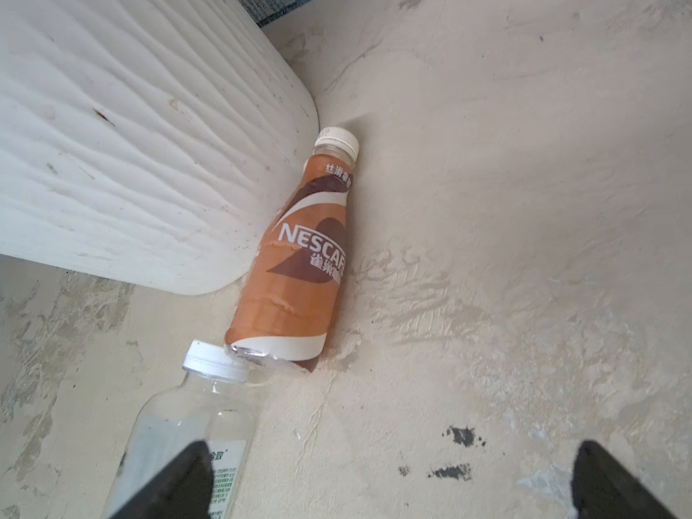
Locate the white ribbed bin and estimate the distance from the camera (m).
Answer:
(34, 97), 0.195 m

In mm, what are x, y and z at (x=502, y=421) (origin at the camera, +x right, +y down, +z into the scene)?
(83, 79, 213)

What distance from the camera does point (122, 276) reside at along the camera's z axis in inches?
12.22

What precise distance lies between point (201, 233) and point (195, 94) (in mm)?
87

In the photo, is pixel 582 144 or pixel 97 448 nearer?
pixel 582 144

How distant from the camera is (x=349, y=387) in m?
0.269

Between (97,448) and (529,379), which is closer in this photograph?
(529,379)

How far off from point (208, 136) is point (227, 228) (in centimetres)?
6.5

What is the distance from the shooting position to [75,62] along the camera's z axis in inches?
7.81

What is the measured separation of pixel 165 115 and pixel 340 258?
0.409 feet

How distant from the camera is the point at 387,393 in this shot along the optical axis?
25.3cm

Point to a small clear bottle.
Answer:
(187, 434)

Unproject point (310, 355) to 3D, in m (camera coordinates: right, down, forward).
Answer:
(-0.019, 0.052, 0.247)

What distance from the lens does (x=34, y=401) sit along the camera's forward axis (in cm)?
46.1

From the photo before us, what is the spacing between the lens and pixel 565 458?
0.193m

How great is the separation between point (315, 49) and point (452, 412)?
12.96 inches

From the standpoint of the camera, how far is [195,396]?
0.268 m

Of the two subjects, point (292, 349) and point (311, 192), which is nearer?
point (292, 349)

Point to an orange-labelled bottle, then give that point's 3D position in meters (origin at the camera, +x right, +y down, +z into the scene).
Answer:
(301,256), at (-0.025, -0.002, 0.253)

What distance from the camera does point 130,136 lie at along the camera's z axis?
0.228 m
